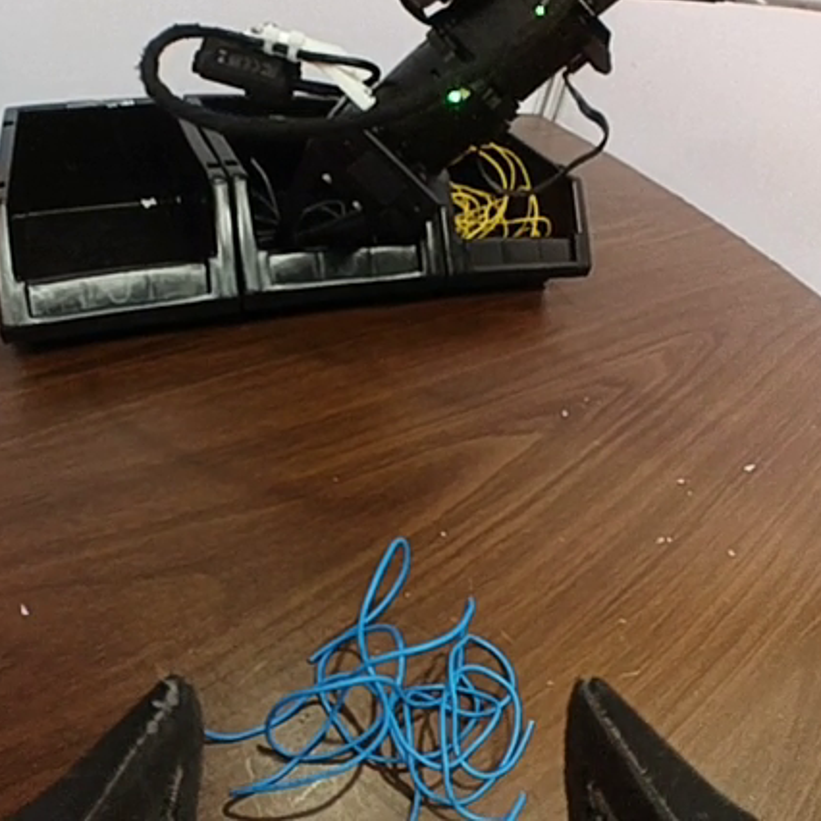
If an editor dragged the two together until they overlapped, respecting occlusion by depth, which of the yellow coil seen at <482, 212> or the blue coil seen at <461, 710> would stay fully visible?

The blue coil

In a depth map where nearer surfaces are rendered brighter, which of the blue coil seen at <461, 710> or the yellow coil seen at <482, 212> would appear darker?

The yellow coil

